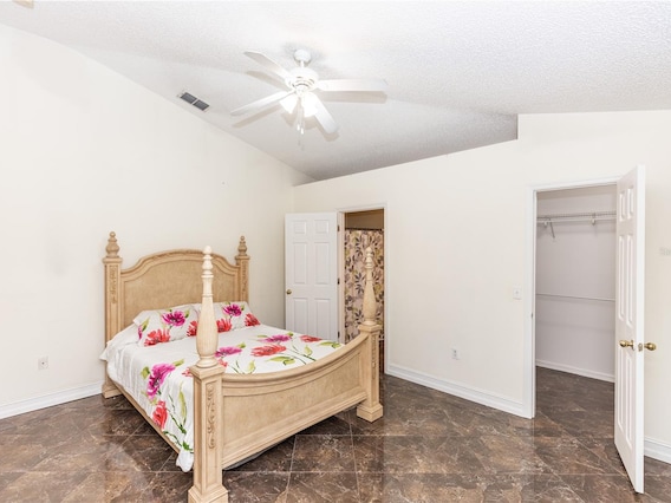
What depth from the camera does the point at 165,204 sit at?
13.7 ft

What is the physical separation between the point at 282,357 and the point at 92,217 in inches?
95.3

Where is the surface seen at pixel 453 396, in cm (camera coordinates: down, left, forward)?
(145, -117, 375)

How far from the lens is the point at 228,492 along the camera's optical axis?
2.23m

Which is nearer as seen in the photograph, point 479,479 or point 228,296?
point 479,479

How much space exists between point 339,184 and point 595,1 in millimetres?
3398

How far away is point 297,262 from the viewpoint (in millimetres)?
4997

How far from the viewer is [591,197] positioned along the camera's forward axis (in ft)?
14.1

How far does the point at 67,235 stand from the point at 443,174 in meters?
3.75

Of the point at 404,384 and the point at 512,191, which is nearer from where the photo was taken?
the point at 512,191

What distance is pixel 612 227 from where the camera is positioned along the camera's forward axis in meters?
4.17

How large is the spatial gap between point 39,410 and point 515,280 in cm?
445

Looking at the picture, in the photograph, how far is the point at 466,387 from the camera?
3710 mm

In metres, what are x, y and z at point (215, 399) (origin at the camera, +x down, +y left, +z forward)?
(0.86, 0.69, 2.12)

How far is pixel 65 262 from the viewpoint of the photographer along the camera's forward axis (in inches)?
136

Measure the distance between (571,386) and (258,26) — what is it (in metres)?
4.46

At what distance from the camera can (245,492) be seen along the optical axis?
88.1 inches

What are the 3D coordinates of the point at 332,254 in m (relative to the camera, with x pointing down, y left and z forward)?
(0.04, 0.04, 4.81)

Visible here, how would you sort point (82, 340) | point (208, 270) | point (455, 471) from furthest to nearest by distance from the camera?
point (82, 340)
point (455, 471)
point (208, 270)

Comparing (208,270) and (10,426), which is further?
(10,426)

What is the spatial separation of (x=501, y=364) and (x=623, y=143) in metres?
2.05

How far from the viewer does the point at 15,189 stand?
3.17 m

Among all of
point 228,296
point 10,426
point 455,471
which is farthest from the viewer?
point 228,296
